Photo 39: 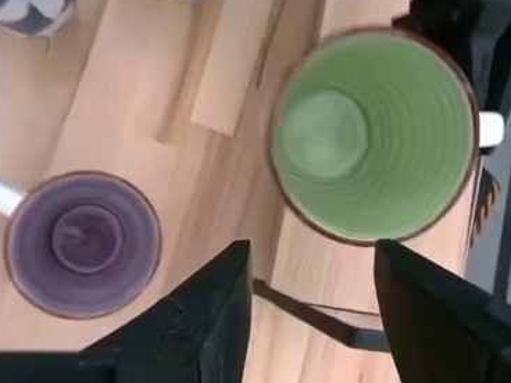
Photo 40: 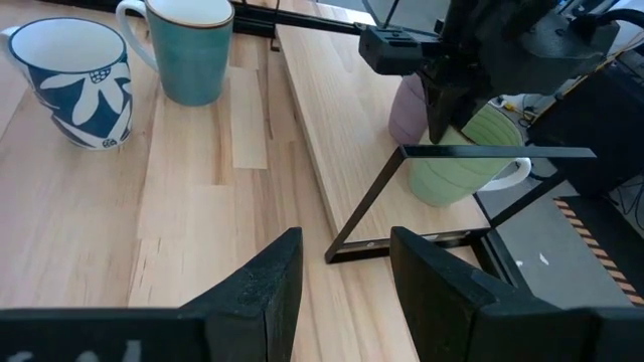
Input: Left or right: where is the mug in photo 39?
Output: left
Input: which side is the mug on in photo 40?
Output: left
